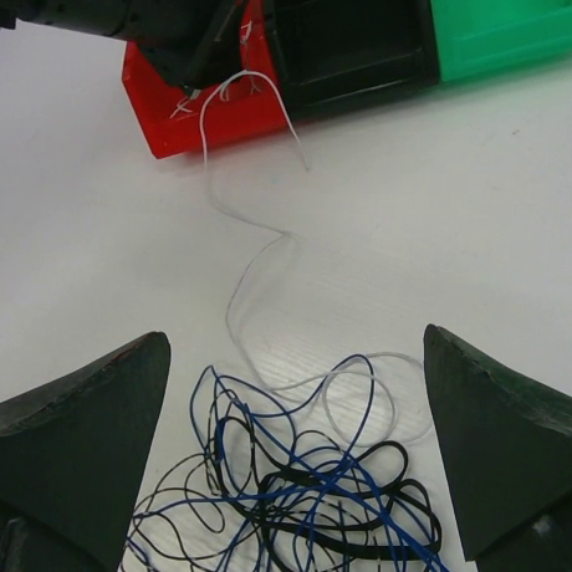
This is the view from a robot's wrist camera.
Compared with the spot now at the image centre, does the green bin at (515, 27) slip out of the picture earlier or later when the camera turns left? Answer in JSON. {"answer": "earlier"}
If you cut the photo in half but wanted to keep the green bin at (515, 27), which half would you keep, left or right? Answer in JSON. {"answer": "right"}
